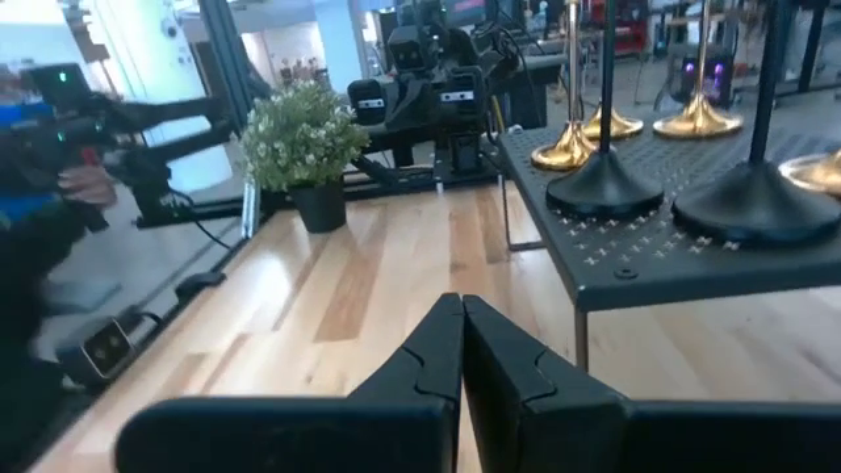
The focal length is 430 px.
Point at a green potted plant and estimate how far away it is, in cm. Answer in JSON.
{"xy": [305, 139], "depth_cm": 56.9}
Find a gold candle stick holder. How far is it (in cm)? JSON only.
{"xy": [702, 122], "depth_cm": 35.9}
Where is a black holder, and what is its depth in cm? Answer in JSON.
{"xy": [749, 209], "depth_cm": 20.1}
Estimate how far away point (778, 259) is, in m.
0.183
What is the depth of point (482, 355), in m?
0.077
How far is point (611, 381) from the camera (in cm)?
31.8
